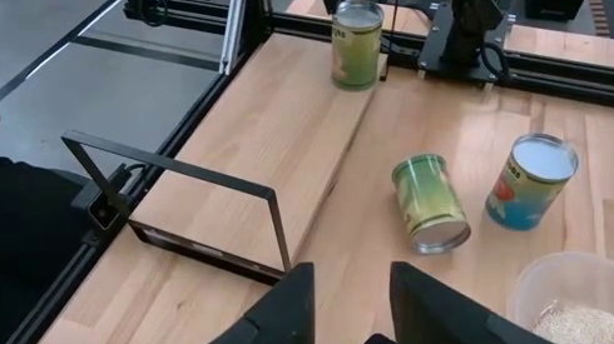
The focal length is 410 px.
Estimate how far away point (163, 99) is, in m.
1.882
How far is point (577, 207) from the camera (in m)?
0.509
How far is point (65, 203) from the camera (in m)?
0.600
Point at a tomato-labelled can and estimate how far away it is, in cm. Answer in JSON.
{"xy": [538, 172], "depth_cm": 41.6}
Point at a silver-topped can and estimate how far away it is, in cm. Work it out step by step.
Pixel: (360, 14)
Edge pixels: (332, 44), (380, 44)
Size in the image = 380 - 332 = 48 px
Real size ≈ 6.3 cm
Distance = focal length · real size / size in the image = 410 · 6.3 / 48 = 53.8 cm
